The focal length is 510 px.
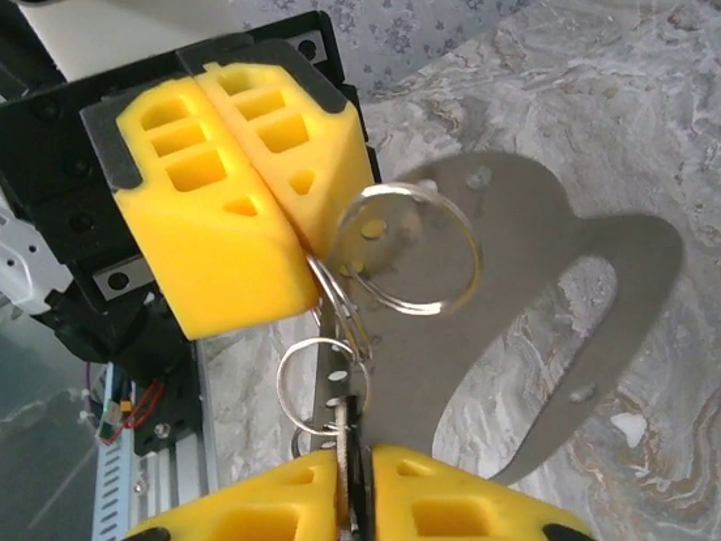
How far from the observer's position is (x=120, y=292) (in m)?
0.16

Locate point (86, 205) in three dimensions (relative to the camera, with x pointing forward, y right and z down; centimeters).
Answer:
(13.7, -7.5, -1.8)

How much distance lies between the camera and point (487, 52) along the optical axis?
2.119ft

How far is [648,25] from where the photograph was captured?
0.55m

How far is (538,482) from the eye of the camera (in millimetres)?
318

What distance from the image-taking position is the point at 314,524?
2.55 inches

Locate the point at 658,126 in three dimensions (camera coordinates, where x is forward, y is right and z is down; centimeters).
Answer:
(45.8, 26.5, -12.8)

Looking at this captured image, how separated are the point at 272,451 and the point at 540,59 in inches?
20.20

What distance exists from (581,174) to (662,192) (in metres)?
0.07

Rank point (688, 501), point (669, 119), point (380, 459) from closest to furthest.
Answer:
point (380, 459)
point (688, 501)
point (669, 119)

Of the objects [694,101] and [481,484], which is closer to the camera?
[481,484]

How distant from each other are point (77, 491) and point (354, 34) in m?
0.63

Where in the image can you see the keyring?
(421, 310)

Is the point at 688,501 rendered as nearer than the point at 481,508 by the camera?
No

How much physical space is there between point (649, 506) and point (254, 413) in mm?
300

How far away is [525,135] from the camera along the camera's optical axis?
0.52 metres

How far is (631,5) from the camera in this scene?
58.5cm

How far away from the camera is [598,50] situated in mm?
559
